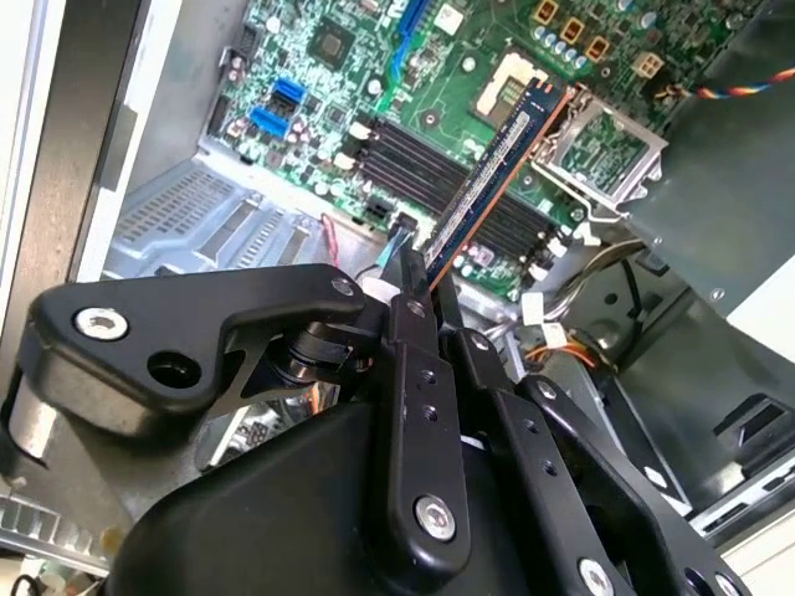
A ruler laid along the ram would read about 2.3 inches.
